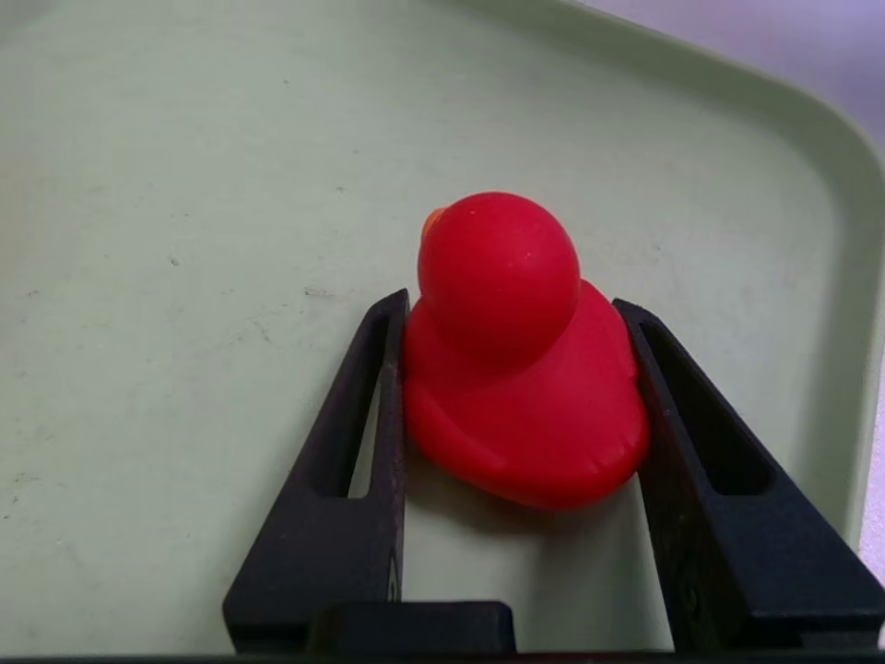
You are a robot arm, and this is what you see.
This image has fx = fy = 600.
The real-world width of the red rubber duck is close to 4.5 cm.
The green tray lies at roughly 12.8 cm from the camera.
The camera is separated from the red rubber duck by 10.5 cm.
